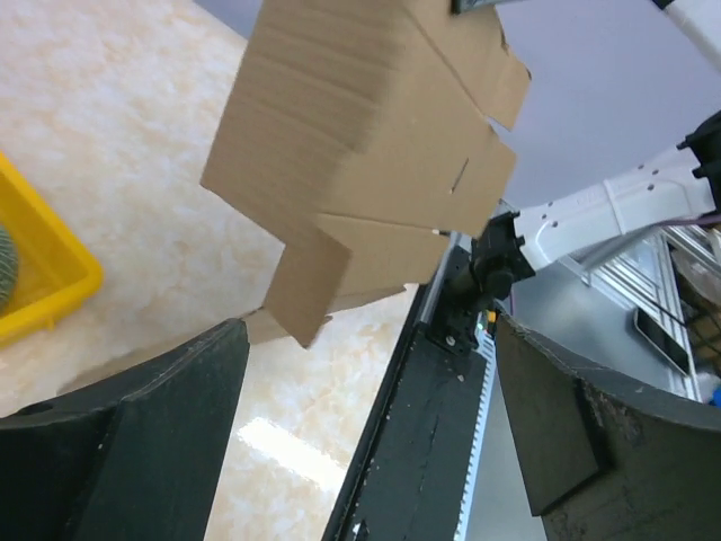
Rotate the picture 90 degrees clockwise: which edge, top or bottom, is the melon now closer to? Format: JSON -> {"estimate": "top"}
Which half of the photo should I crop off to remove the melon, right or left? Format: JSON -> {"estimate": "left"}
